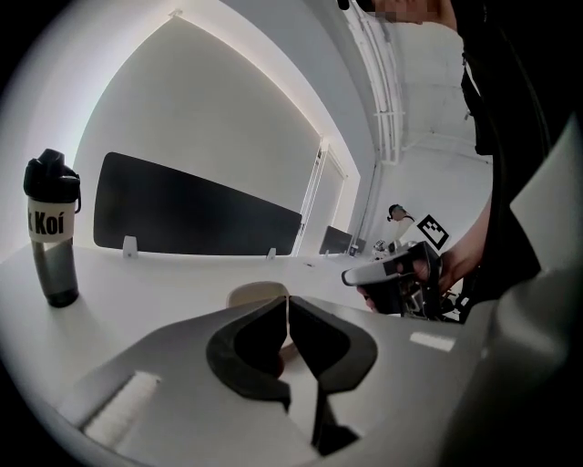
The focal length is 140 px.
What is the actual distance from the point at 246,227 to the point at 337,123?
1101 millimetres

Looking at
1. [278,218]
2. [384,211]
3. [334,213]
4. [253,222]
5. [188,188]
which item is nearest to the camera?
[188,188]

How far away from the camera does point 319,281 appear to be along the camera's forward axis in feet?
1.81

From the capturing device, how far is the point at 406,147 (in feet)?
7.43

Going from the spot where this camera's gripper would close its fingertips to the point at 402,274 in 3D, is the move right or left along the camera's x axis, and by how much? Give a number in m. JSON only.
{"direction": "right", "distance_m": 0.145}

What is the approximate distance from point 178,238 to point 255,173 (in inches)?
20.14

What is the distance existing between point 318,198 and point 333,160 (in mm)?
514

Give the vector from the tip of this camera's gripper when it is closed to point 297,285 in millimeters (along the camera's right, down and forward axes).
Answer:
(23, 137, 346)

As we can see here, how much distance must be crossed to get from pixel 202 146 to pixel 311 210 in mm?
978

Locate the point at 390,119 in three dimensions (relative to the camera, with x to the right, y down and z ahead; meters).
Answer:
(1.608, -1.769, 1.508)

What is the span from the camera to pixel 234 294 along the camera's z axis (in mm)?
226

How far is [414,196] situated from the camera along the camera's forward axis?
2379 mm

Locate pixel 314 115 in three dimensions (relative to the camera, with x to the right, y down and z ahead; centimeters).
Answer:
(19.7, -86.7, 84.3)

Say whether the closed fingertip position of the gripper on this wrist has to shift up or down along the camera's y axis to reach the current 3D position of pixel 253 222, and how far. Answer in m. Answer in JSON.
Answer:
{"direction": "up", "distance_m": 0.088}

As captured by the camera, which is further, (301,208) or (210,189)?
(301,208)

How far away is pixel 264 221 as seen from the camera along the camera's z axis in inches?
22.37

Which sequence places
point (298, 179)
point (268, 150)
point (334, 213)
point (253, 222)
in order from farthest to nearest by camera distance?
1. point (334, 213)
2. point (298, 179)
3. point (268, 150)
4. point (253, 222)

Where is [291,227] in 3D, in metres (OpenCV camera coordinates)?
(0.013, -0.018, 0.710)

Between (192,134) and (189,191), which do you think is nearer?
(189,191)

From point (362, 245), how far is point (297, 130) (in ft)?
7.32

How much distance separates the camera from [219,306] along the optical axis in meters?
0.25

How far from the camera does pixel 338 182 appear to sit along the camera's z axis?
1.63 m

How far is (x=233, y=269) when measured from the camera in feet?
1.41

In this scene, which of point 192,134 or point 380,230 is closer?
point 192,134

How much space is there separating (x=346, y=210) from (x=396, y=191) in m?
2.04

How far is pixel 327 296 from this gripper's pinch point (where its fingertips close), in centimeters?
38.0

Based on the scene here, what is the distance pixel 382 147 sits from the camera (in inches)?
86.57
